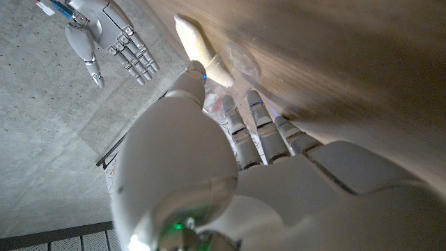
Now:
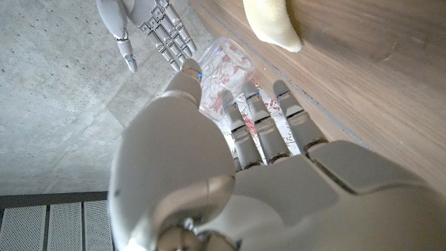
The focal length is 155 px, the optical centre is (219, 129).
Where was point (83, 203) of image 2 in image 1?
[51, 243]
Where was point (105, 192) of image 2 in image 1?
[78, 227]
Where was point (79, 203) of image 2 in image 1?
[45, 244]
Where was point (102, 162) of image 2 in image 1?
[73, 193]
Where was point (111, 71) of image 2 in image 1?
[83, 99]
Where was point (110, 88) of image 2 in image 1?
[82, 116]
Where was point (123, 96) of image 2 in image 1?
[97, 123]
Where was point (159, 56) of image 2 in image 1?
[132, 81]
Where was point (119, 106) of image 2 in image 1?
[92, 133]
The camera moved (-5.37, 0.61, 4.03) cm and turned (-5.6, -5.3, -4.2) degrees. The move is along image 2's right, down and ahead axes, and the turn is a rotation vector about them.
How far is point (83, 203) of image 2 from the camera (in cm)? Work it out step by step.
Match in image 1: (51, 243)
Lens distortion: small, but non-square pixels can throw off triangulation
Estimated depth ~ 125.5 cm
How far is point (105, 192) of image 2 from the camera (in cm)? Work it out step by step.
Match in image 1: (78, 227)
Lens distortion: small, but non-square pixels can throw off triangulation
Estimated depth ~ 141.9 cm
